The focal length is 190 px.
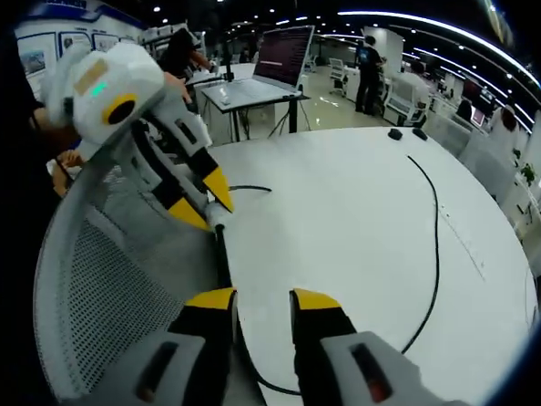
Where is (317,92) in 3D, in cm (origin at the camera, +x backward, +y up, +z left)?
(-382.6, 253.6, -108.7)

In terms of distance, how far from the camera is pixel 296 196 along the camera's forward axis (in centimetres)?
42.0

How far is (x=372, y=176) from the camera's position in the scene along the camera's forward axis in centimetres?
47.6

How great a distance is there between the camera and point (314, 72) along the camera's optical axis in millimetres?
4807

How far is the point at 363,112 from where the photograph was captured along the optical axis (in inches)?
117.24

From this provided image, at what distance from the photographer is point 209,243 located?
340mm

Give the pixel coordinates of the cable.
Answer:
[222,264]

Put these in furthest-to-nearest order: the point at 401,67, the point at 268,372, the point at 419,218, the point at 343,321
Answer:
the point at 401,67 > the point at 419,218 > the point at 268,372 > the point at 343,321

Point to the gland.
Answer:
(219,219)

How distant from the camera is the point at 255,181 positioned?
0.457 metres

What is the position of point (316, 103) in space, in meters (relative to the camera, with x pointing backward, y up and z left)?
(-3.180, 1.848, -0.861)

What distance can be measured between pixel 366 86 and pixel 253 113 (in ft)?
7.086

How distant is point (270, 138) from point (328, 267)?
1.502 ft

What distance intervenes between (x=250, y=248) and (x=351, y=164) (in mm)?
374

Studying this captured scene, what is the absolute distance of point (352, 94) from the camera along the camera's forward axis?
332.3 centimetres

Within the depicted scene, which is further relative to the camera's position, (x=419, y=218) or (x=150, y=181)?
(x=419, y=218)

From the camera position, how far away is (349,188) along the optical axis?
1.447ft

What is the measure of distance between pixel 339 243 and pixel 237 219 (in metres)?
0.202

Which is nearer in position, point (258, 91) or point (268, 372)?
point (268, 372)
